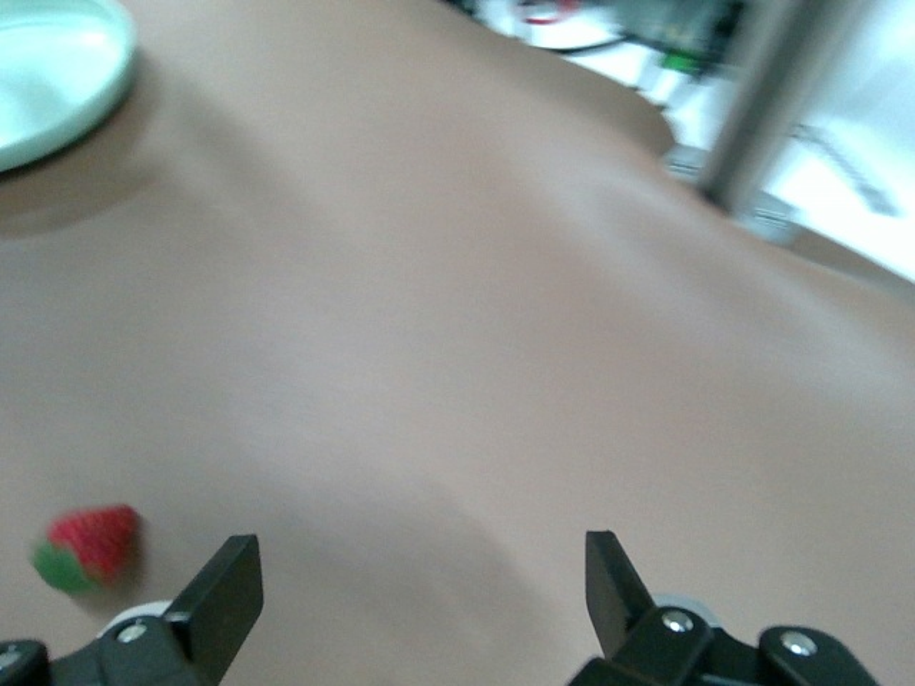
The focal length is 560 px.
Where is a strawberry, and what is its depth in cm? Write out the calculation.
Location: (80, 556)
Opposite edges: (81, 511), (92, 589)
Apparent size = √((92 - 81)² + (589 - 511)²) = 79 px
Physical size ≈ 3.1 cm
Distance from the camera = focal length · physical size / apparent size = 560 · 3.1 / 79 = 22.0 cm
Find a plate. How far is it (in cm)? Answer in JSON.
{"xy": [67, 50], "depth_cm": 41.0}
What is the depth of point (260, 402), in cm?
26.1
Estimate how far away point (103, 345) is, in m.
0.279
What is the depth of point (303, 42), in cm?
41.0
